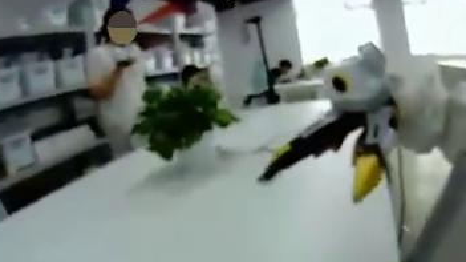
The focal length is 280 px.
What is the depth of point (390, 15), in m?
4.027
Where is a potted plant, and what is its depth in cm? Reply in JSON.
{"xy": [178, 115], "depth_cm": 87.0}
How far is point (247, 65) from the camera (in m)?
5.208
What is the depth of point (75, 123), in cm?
273.6
